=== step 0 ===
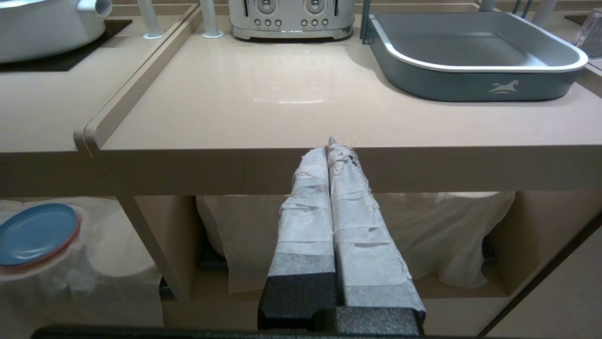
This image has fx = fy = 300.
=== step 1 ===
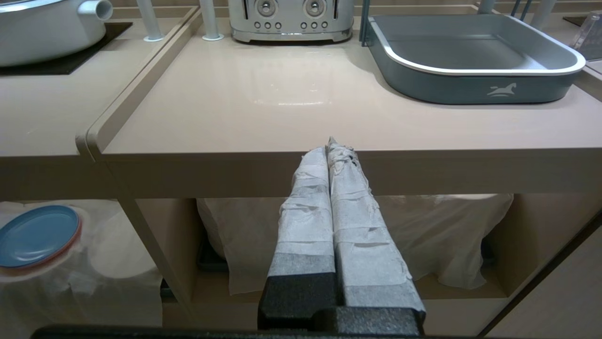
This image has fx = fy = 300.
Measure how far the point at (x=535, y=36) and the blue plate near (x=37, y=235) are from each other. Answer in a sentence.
The Euclidean distance from the point at (x=535, y=36) to the blue plate near (x=37, y=235) measures 129.2 cm.

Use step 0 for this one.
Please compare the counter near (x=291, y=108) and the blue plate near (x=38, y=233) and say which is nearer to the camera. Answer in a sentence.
When the counter near (x=291, y=108) and the blue plate near (x=38, y=233) are compared by distance to the camera, the closer is the counter.

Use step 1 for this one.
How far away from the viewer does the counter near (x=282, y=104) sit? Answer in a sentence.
The distance between the camera and the counter near (x=282, y=104) comes out to 51.3 cm.

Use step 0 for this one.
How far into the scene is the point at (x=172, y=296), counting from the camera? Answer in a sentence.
The distance between the camera and the point at (x=172, y=296) comes out to 74.1 cm.

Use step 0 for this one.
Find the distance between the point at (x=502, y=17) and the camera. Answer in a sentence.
The distance between the camera and the point at (x=502, y=17) comes out to 71.3 cm.

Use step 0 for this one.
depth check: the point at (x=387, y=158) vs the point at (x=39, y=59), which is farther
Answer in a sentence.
Comparing how far the point at (x=387, y=158) and the point at (x=39, y=59) are from the camera, the farther is the point at (x=39, y=59).

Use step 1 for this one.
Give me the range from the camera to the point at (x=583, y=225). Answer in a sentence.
The estimated depth of the point at (x=583, y=225) from the camera is 60.1 cm.

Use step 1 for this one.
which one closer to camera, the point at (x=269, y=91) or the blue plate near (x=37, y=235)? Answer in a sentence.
From the camera's viewpoint, the closer of the point at (x=269, y=91) and the blue plate near (x=37, y=235) is the point at (x=269, y=91).

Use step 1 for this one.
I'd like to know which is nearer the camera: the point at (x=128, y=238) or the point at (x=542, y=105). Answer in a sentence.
Weighing the point at (x=128, y=238) against the point at (x=542, y=105) for camera distance, the nearer is the point at (x=542, y=105).

